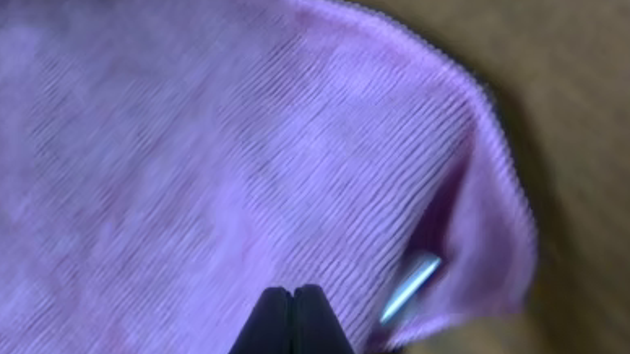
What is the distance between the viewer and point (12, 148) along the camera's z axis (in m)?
0.205

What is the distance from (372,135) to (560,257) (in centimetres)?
6.6

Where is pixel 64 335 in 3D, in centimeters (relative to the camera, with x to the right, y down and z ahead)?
(-8.8, 5.6, 18.5)

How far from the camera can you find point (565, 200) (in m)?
0.162

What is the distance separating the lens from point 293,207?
17.3 cm

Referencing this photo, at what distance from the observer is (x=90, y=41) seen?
0.205 m

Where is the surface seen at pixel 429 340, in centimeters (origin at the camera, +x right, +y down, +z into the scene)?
(3.4, 4.9, 16.4)

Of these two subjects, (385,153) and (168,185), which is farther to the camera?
(168,185)

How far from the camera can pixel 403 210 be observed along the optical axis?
0.526 feet

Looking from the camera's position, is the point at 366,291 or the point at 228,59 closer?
the point at 366,291

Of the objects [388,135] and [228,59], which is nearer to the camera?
[388,135]

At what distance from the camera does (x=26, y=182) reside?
20.0 centimetres

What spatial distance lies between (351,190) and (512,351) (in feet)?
0.214

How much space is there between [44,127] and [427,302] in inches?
6.17

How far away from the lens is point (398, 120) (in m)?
0.168

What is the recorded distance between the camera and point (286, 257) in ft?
0.553

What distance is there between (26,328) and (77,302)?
0.86 inches

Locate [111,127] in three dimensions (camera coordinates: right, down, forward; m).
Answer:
(-0.078, -0.019, 0.196)

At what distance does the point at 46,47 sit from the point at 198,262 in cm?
11.2

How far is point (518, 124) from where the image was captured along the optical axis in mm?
168
